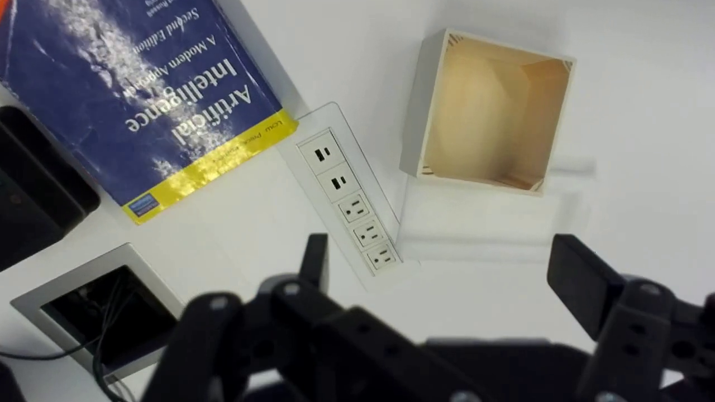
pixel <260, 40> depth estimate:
38.7cm
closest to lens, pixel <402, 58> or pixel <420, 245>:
pixel <402, 58>
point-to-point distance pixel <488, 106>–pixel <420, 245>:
18.2cm
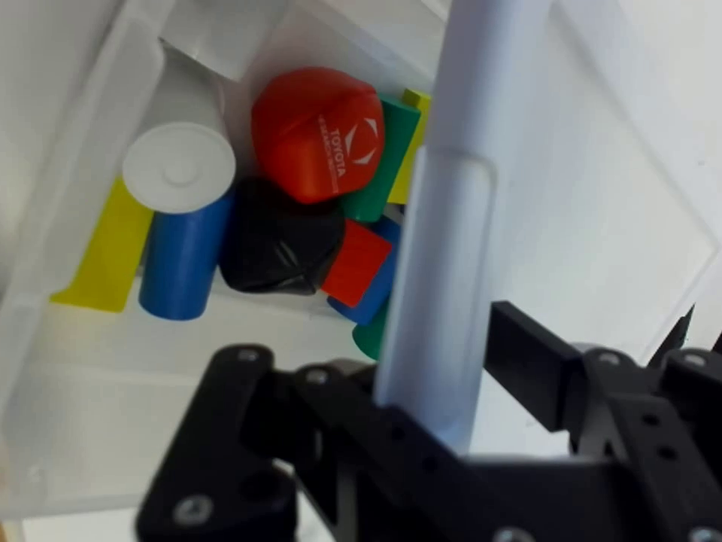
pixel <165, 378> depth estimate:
30.5cm
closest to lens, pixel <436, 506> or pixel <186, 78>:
pixel <436, 506>
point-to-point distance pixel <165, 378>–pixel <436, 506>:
25.7cm
